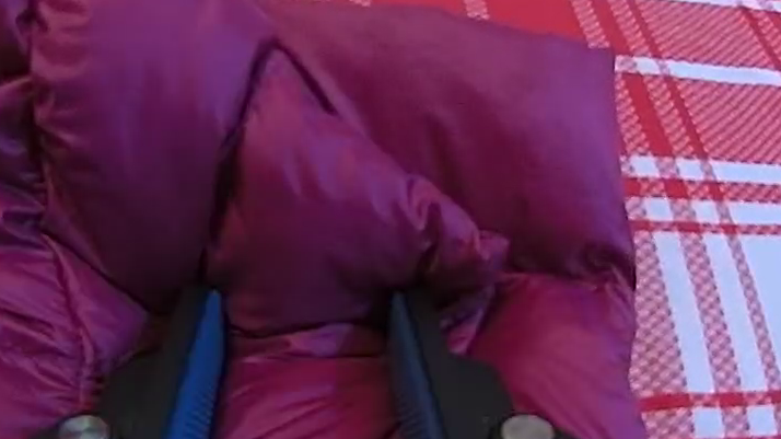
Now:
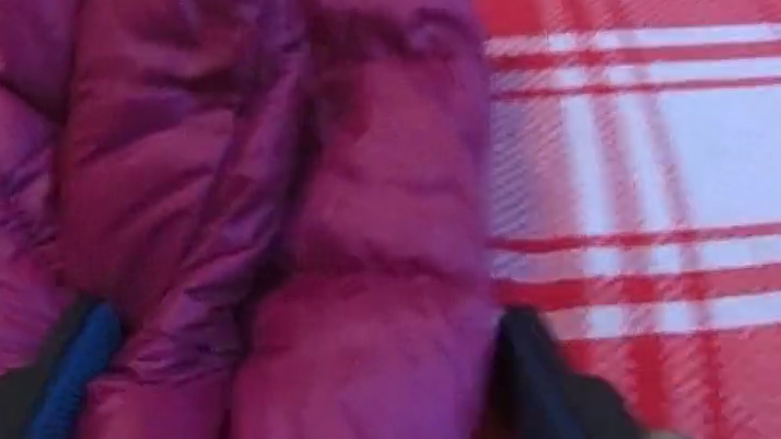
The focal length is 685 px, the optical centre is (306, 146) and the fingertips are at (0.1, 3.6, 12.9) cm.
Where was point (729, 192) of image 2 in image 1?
out of view
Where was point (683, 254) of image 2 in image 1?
[776, 415]
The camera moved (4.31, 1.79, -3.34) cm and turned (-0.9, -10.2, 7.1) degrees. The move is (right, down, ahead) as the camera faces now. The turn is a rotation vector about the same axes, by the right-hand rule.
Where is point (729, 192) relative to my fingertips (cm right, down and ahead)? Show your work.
Same point in image 1: out of view, so can't triangulate
Estimated depth ≈ 12.8 cm
Right of the camera ≈ 9.2 cm
Down from the camera ≈ 1.0 cm
From the fingertips = (right, down, depth) − fingertips = (9.2, 1.0, 12.8) − (0.1, 3.6, 12.9) = (9.1, -2.6, -0.1) cm
If I closed now, would that point be between the fingertips? no
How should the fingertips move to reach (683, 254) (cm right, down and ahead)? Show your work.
Same point in image 1: (776, 415)
Lens distortion: too large to triangulate
Estimated depth ≈ 12.3 cm
Right of the camera ≈ 7.7 cm
Down from the camera ≈ 2.2 cm
From the fingertips = (right, down, depth) − fingertips = (7.7, 2.2, 12.3) − (0.1, 3.6, 12.9) = (7.6, -1.4, -0.6) cm
If I closed now, would that point be between the fingertips? no
